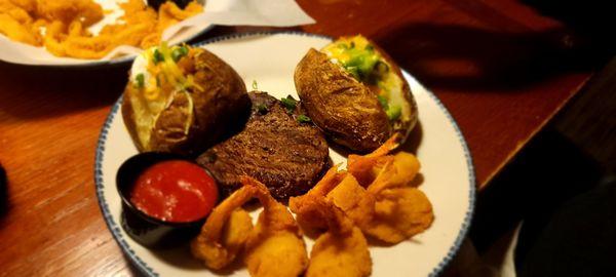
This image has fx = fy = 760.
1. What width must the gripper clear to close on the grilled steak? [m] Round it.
roughly 0.09 metres
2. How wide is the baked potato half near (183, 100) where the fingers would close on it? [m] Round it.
roughly 0.08 metres
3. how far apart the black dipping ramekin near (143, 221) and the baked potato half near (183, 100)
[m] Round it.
roughly 0.09 metres
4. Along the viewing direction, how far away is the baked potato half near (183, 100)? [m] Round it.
roughly 0.53 metres
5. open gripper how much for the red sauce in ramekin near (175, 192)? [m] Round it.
roughly 0.06 metres
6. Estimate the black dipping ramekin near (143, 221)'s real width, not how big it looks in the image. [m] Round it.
roughly 0.06 metres
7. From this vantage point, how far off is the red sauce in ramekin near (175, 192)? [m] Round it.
roughly 0.49 metres
